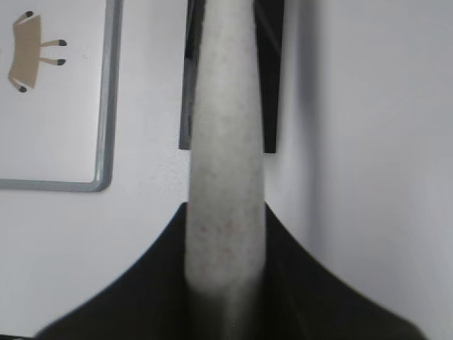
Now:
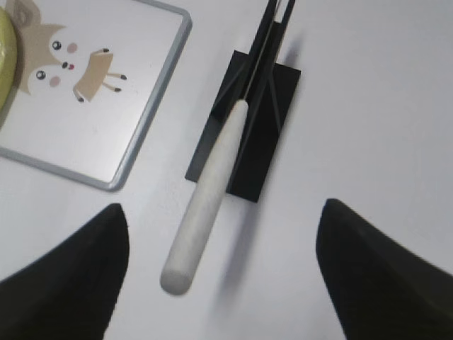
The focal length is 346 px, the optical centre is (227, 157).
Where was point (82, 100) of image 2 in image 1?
[24, 90]
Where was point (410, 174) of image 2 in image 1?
out of view
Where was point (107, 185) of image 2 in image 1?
[92, 186]
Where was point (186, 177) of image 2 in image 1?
[180, 147]
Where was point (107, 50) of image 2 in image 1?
[32, 13]
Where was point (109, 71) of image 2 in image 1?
[42, 41]
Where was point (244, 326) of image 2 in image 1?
hidden
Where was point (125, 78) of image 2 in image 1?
[65, 44]
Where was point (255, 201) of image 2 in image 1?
[274, 151]
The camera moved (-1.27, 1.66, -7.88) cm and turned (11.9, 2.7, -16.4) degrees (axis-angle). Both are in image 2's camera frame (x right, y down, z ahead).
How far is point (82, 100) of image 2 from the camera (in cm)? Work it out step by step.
In image 1: (24, 90)
Lens distortion: small
With the camera's turn undone = (24, 90) rotated by (-11.9, -2.7, 16.4) degrees = (26, 105)
Parallax in x = 26 - 82 = -56 px
Pixels from centre = 26 - 227 = -201 px
Depth = (focal length * move right - pixels from centre * move ahead) / parallax = (346 * (-1.27) - (-201) * (-7.88)) / (-56) = (-439.42 - 1583.88) / (-56) = -2023.3 / (-56) = 36.1 cm
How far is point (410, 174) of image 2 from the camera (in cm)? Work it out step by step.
In image 1: out of view, so can't triangulate
Depth by eye ≈ 35.5 cm
